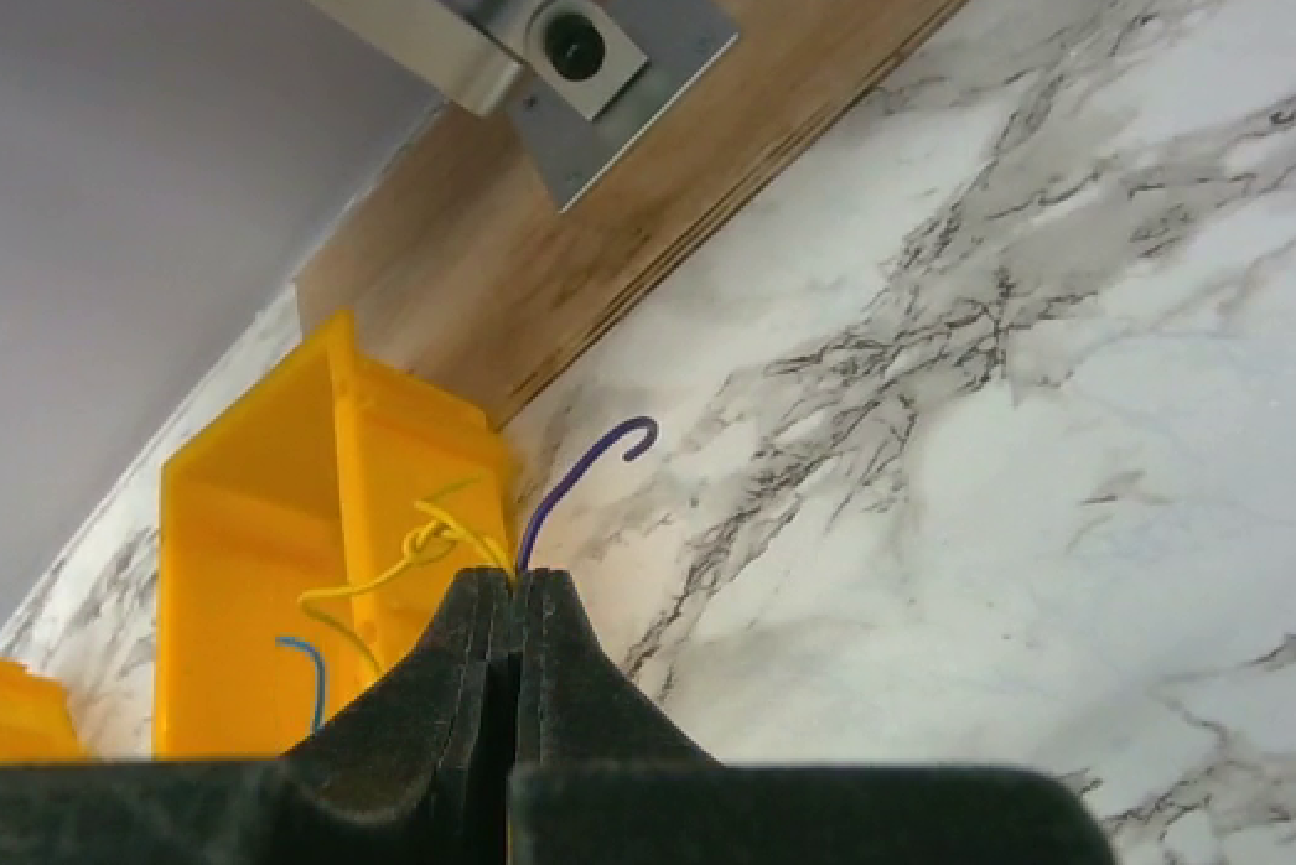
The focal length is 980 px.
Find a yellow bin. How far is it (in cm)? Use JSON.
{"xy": [291, 499], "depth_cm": 41.3}
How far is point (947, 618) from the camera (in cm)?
24.5
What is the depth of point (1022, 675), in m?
0.228
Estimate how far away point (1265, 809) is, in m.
0.187
